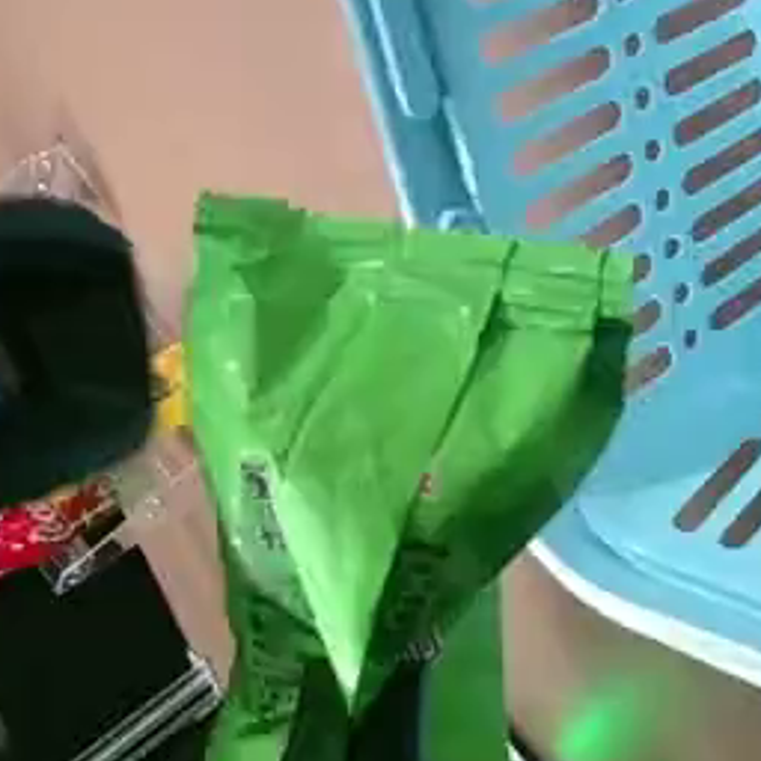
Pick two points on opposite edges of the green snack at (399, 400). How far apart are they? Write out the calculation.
True size ~ 5.7 cm
Opposite edges: (367, 704), (417, 231)
Size in the image = sqrt((417 - 367)**2 + (704 - 231)**2) = 476 px
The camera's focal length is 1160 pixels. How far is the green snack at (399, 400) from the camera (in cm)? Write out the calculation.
Distance from the camera = focal length * true size / size in the image = 1160 * 5.7 / 476 = 13.9 cm
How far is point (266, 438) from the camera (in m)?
0.137
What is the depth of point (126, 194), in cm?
96.3
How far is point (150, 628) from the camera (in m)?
1.481
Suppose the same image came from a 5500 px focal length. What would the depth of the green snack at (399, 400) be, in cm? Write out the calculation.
Distance from the camera = focal length * true size / size in the image = 5500 * 5.7 / 476 = 65.9 cm
